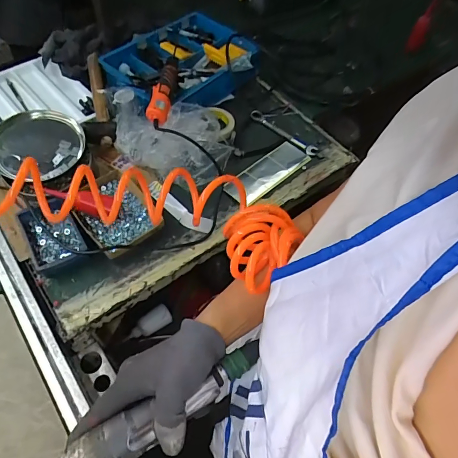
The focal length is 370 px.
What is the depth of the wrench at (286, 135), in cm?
97.8
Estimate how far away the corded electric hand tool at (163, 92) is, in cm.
88.6
